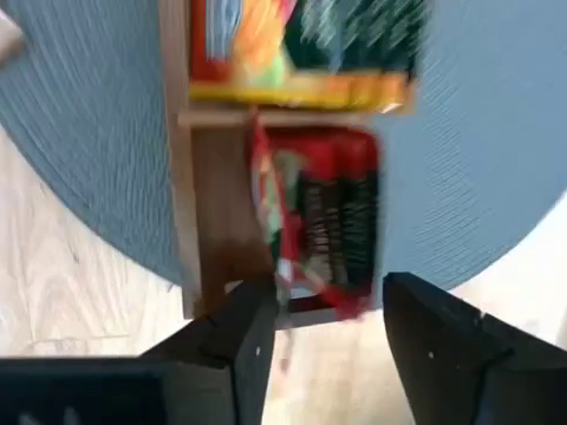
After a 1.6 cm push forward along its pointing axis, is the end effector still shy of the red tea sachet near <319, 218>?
yes
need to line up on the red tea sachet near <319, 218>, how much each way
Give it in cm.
The move is 0.1 cm left and 0.8 cm up.
